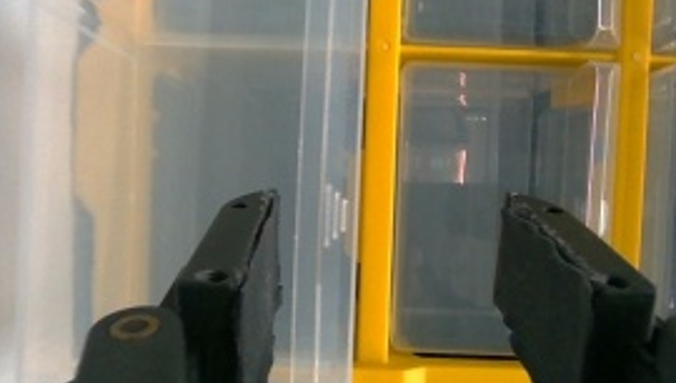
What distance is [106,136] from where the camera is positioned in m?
0.17

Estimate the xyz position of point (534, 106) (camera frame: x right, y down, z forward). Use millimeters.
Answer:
(77, -33, 214)

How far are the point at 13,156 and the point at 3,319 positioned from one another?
4.9 cm

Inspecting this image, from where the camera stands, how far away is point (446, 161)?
0.702 feet

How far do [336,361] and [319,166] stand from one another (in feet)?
0.14

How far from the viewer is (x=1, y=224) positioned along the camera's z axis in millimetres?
159

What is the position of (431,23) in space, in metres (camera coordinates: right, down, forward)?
(0.036, -0.065, 0.211)

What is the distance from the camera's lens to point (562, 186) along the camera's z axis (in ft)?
0.71

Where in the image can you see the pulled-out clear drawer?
(181, 143)

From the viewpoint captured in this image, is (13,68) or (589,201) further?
(589,201)

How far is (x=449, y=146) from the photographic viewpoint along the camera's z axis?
214mm

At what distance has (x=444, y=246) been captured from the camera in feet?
0.71

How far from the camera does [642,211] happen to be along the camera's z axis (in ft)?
0.67

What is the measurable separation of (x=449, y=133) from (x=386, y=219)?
42mm

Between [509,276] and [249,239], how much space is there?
0.157ft

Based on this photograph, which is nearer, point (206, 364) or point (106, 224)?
point (206, 364)

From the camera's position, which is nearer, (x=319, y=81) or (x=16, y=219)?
(x=319, y=81)

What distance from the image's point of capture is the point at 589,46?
8.14 inches
